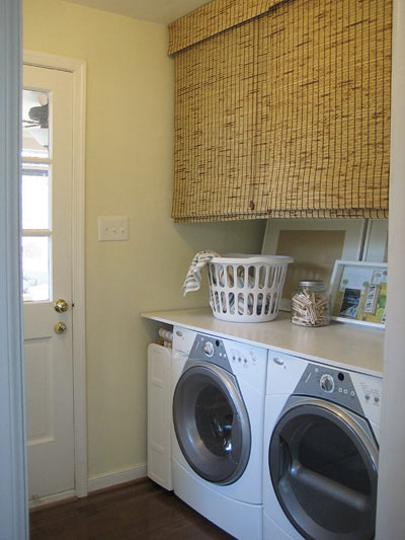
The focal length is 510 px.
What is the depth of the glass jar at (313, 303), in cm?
223.4
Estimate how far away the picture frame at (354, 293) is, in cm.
229.1
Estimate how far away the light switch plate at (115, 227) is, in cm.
256.6
